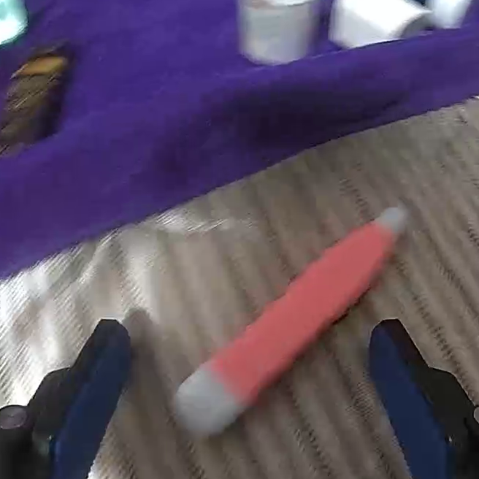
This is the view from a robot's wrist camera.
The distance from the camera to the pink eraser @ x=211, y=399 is 10 centimeters.
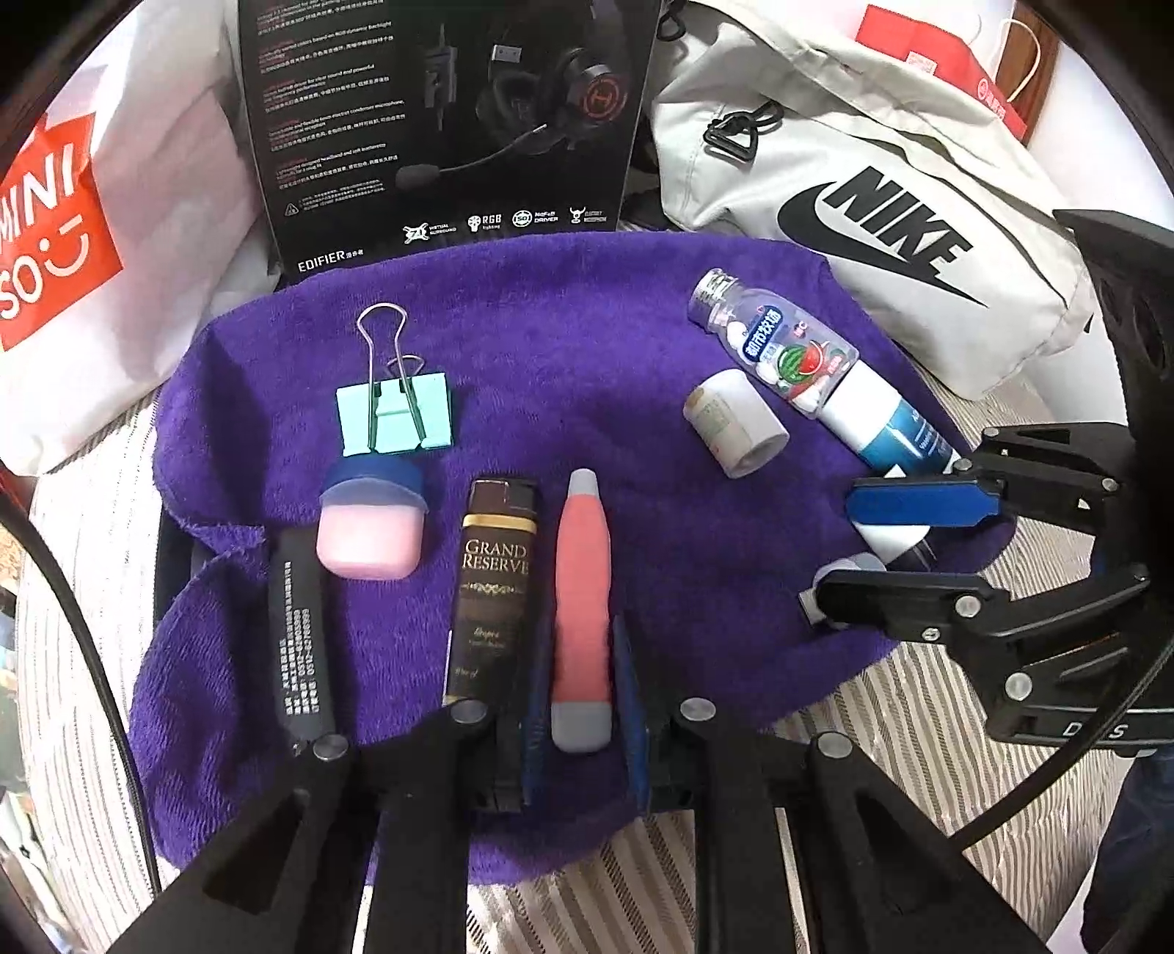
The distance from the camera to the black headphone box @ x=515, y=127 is 17 centimeters.
